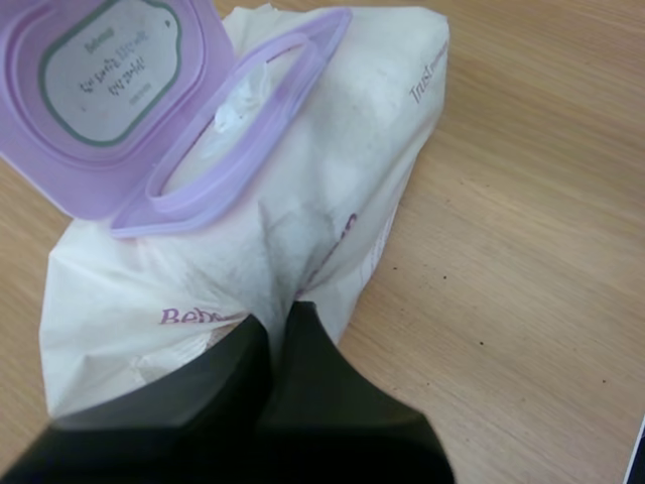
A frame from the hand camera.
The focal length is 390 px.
Q: Looking at this photo, what's the depth of the lid at (102, 71)? (in centimetres)
A: The depth is 13.3 cm.
Q: Could you tell me how far apart the lid at (102, 71) and the spot at (571, 429) really are? (in centimetres)
A: They're about 22.5 cm apart.
Q: Need depth of the spot at (571, 429) from the camera. (in centimetres)
A: Maybe 16.0 cm.
Q: Give me the depth of the spot at (570, 65). (in centimetres)
A: About 24.9 cm.
Q: At what distance from the camera does the spot at (572, 102) appear? (in centimetres)
A: The depth is 23.5 cm.
